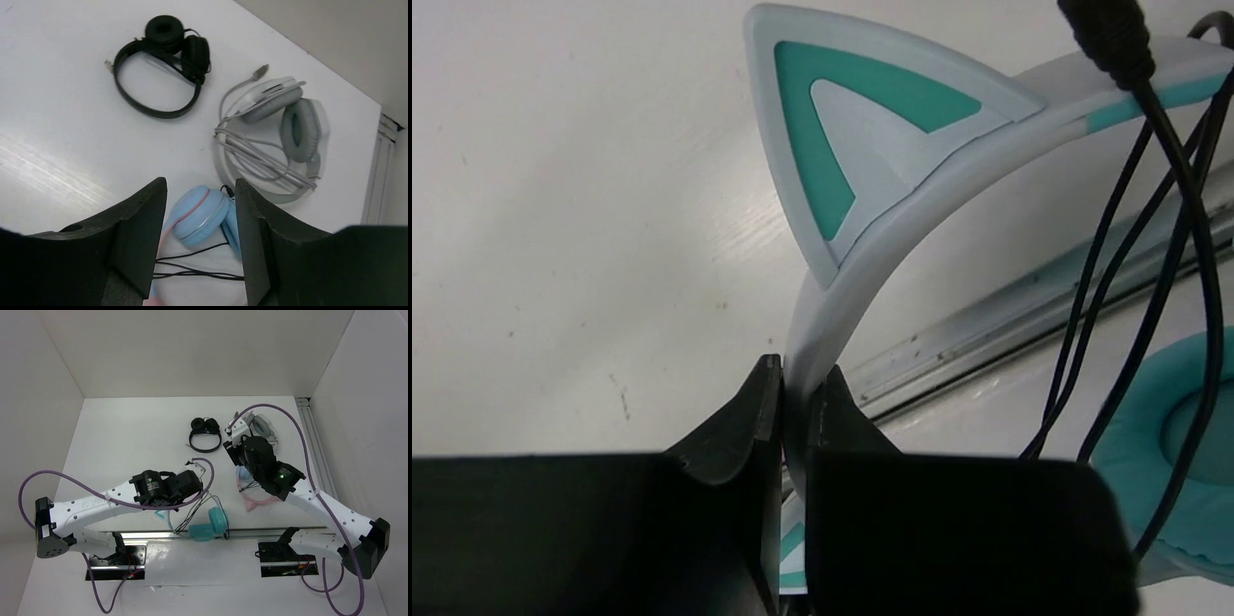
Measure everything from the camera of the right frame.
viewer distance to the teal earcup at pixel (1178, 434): 6.7 inches
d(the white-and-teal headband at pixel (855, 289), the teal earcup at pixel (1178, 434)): 5.5 inches
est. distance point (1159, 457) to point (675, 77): 11.9 inches
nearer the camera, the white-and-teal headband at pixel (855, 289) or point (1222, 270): The white-and-teal headband at pixel (855, 289)
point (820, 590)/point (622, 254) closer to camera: Point (820, 590)
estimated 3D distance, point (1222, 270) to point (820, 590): 12.1 inches
